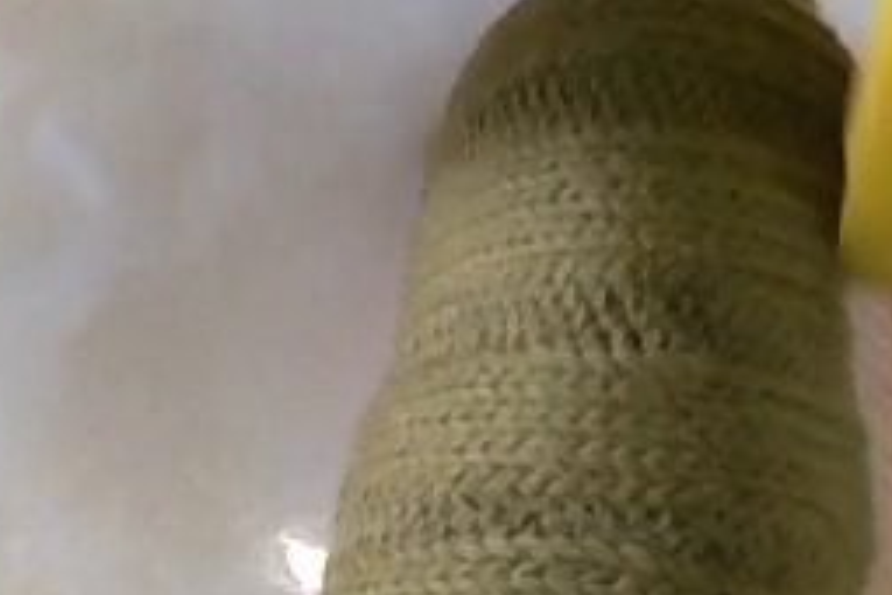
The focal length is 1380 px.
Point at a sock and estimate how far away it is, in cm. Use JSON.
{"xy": [596, 561], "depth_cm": 6.9}
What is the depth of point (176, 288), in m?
0.116
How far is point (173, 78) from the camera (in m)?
0.121
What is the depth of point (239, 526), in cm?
11.3
